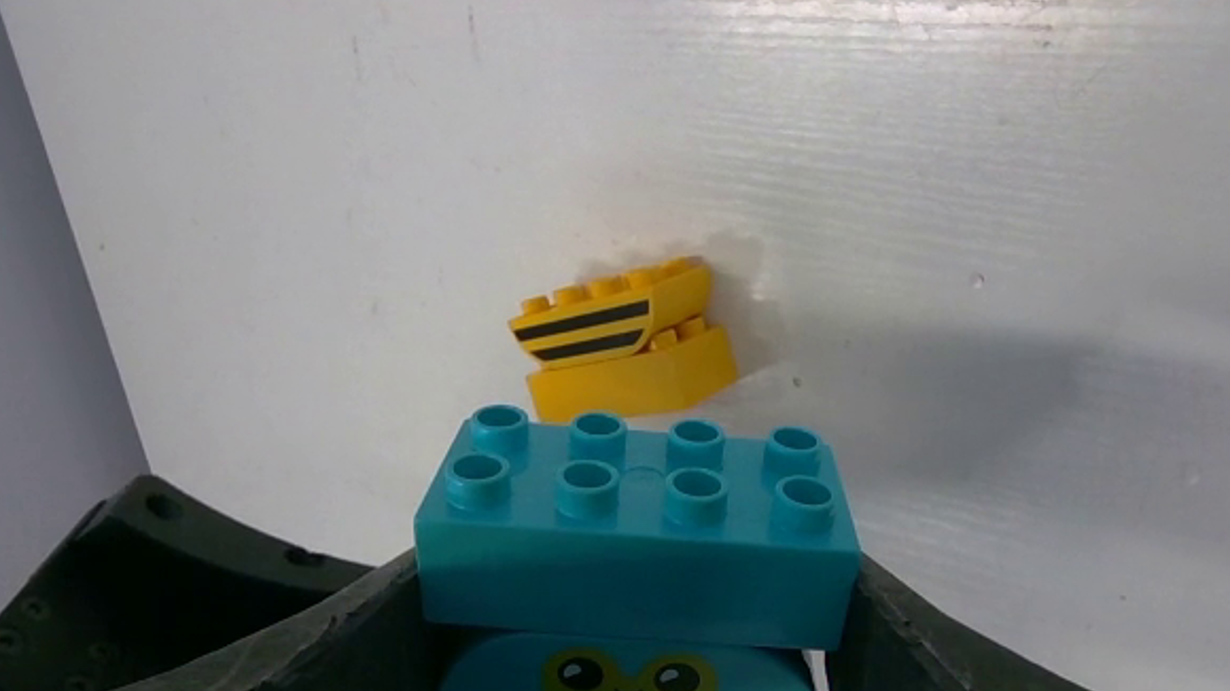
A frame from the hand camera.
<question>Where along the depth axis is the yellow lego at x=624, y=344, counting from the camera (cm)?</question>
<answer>25.4 cm from the camera.</answer>
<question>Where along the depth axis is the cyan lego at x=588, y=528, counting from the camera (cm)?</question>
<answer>11.9 cm from the camera.</answer>
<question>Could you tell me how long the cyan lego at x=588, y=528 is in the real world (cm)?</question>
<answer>Maybe 6.4 cm.</answer>
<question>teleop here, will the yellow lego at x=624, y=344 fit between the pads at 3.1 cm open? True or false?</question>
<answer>False.</answer>
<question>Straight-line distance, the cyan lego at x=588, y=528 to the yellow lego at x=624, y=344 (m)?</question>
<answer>About 0.141 m apart.</answer>
